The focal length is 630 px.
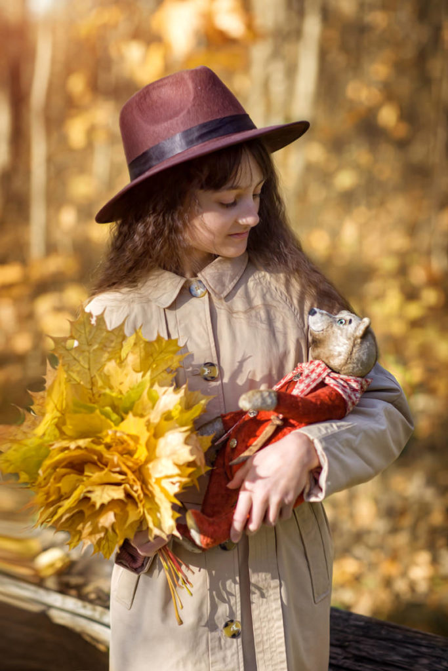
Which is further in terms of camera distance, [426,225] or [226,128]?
[426,225]

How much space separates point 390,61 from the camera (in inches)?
179

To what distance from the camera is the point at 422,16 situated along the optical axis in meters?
4.48

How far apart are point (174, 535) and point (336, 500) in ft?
10.4

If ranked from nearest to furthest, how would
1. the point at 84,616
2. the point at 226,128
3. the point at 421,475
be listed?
the point at 226,128 < the point at 84,616 < the point at 421,475

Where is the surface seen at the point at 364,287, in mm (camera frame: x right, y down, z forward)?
(1052, -361, 4715)

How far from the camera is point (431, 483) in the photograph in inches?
170

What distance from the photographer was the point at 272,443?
4.26 ft

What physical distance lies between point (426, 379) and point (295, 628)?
3347 mm

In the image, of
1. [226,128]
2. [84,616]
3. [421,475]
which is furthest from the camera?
[421,475]

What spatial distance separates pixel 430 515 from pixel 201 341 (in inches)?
132

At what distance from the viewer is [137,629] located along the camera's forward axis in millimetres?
1455

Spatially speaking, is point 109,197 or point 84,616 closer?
point 84,616

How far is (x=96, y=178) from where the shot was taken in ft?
15.8

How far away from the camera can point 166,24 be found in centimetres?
459

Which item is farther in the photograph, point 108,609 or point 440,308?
point 440,308

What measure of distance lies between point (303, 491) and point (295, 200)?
370 cm

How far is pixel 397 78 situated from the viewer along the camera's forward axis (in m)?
4.56

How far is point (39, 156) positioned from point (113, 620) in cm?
409

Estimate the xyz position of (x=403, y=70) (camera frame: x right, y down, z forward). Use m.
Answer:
(1.30, -1.92, 4.55)

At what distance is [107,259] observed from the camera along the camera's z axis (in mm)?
1713

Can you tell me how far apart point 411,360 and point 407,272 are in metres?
0.66

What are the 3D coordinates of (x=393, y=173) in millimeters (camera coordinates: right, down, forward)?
(1262, -1201, 4672)
